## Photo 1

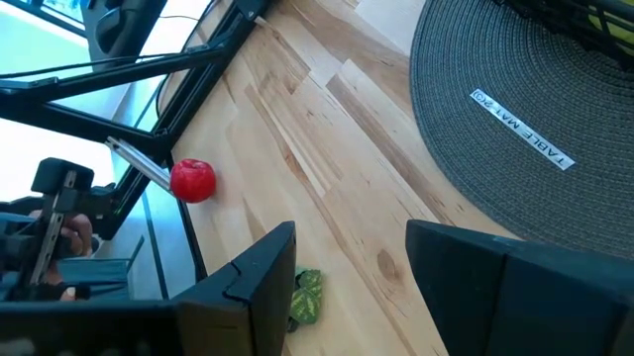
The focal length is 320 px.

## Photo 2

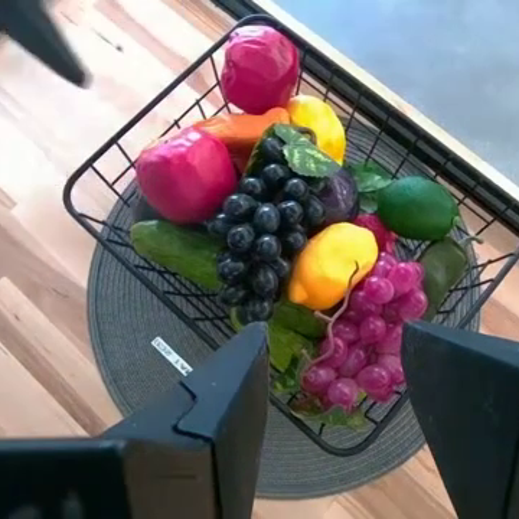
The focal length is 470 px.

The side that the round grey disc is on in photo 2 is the left.
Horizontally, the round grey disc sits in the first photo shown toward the right.
